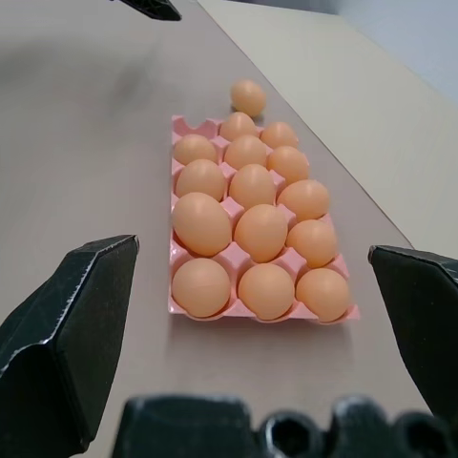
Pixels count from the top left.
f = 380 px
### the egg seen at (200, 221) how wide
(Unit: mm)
38

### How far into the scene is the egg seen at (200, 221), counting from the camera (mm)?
267

